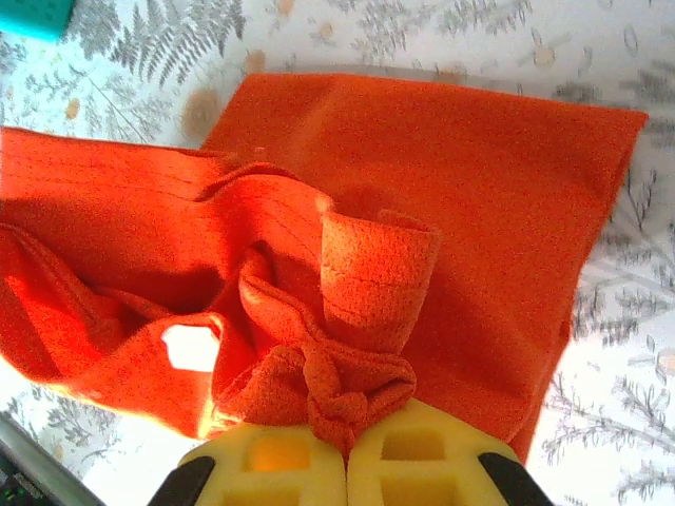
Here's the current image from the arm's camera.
<question>Say the depth of point column 174, row 171. Roughly is fine. Answer in a sentence.</question>
<answer>Measured from the camera, point column 174, row 171 is 5 inches away.</answer>
<question>distance camera point column 175, row 199
Roughly is fine. Answer in a sentence.</question>
<answer>Point column 175, row 199 lies at roughly 6 inches from the camera.</answer>
<question>How far is point column 628, row 361 from me, looking through this camera? Roughly is fine. Answer in a sentence.</question>
<answer>Point column 628, row 361 has a depth from the camera of 7 inches.</answer>
